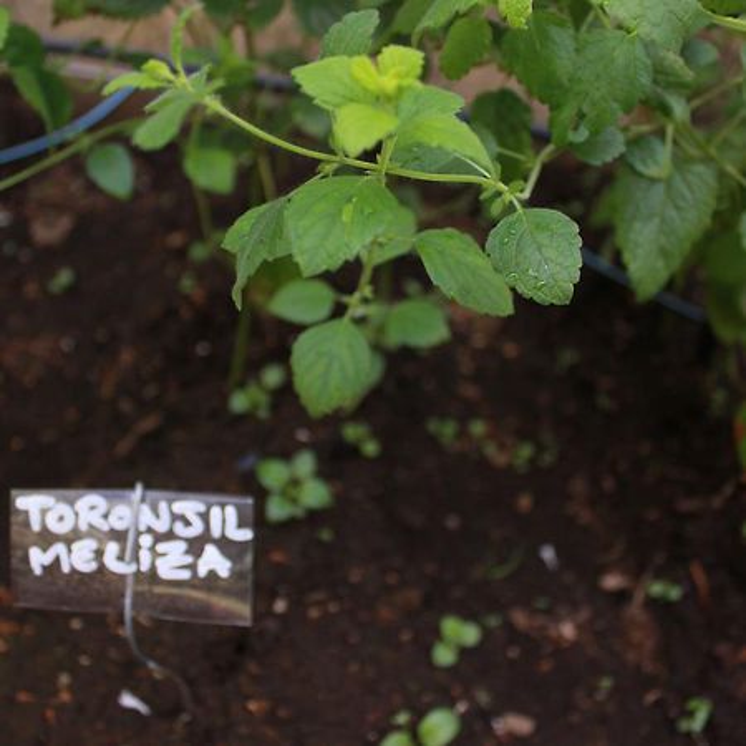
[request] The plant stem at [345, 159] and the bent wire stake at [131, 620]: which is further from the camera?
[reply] The bent wire stake, it's more distant.
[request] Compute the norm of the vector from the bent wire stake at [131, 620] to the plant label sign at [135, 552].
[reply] 5.5 cm
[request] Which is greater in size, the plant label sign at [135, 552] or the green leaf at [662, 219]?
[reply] my pick is the plant label sign
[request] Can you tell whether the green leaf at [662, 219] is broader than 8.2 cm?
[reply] No
